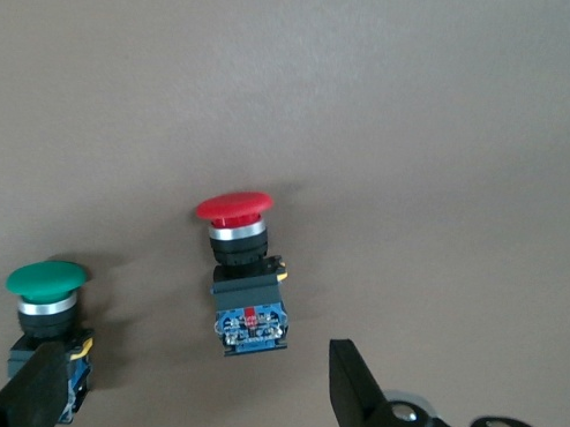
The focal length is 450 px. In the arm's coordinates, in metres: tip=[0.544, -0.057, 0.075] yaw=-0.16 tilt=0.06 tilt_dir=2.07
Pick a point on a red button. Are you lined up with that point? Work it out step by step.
Red button: pixel (233, 210)
Where the gripper would land: (209, 294)
Error right in the image ≈ 0.013 m
Error up in the image ≈ 0.044 m
Image right, in the arm's axes = (cos(yaw), sin(yaw)) = (cos(-0.16), sin(-0.16)) = (0.987, -0.159)
Image up, in the arm's axes = (-sin(yaw), cos(yaw)) = (0.159, 0.987)
Move = error right * image right + error up * image up = 0.013 * (0.987, -0.159) + 0.044 * (0.159, 0.987) = (0.020, 0.041) m
Target = tip + move = (0.544, -0.057) + (0.020, 0.041) = (0.564, -0.016) m
Distance to move = sqrt(0.020^2 + 0.041^2) = 0.046 m
Lined up (within 0.02 m)? 0.046 >= 0.02, so no
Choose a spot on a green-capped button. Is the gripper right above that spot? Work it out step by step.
Green-capped button: pixel (44, 282)
Where the gripper would land: (209, 294)
Error right in the image ≈ -0.085 m
Error up in the image ≈ 0.007 m
Image right, in the arm's axes = (cos(yaw), sin(yaw)) = (cos(-0.16), sin(-0.16)) = (0.987, -0.159)
Image up, in the arm's axes = (-sin(yaw), cos(yaw)) = (0.159, 0.987)
Move = error right * image right + error up * image up = -0.085 * (0.987, -0.159) + 0.007 * (0.159, 0.987) = (-0.083, 0.020) m
Target = tip + move = (0.544, -0.057) + (-0.083, 0.020) = (0.461, -0.037) m
Distance to move = sqrt((-0.083)^2 + 0.020^2) = 0.085 m
Lined up (within 0.02 m)? 0.085 >= 0.02, so no
